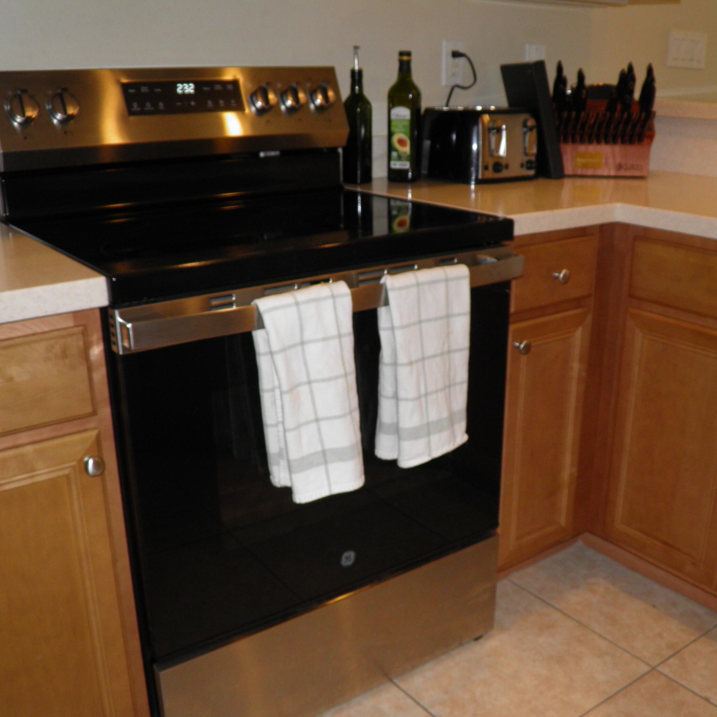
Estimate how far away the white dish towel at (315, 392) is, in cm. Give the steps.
Endpoints: (301, 289), (315, 500)
Actual span ≈ 33.9 cm
Span in the image = sqrt((315 - 301)^2 + (500 - 289)^2) = 211 px
Focal length ≈ 840 px
Depth = focal length * actual span / span in the image = 840 * 33.9 / 211 = 135.0 cm
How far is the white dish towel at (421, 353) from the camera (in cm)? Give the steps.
Endpoints: (423, 269), (419, 465)
Actual span ≈ 34.4 cm
Span in the image = sqrt((423 - 419)^2 + (465 - 269)^2) = 196 px
Depth = focal length * actual span / span in the image = 840 * 34.4 / 196 = 147.4 cm
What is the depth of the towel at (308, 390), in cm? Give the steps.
Endpoints: (301, 288), (316, 500)
Actual span ≈ 34.0 cm
Span in the image = sqrt((316 - 301)^2 + (500 - 288)^2) = 213 px
Depth = focal length * actual span / span in the image = 840 * 34.0 / 213 = 134.1 cm
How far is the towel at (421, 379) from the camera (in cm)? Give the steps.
Endpoints: (423, 268), (419, 465)
Actual span ≈ 34.4 cm
Span in the image = sqrt((423 - 419)^2 + (465 - 268)^2) = 197 px
Depth = focal length * actual span / span in the image = 840 * 34.4 / 197 = 146.7 cm
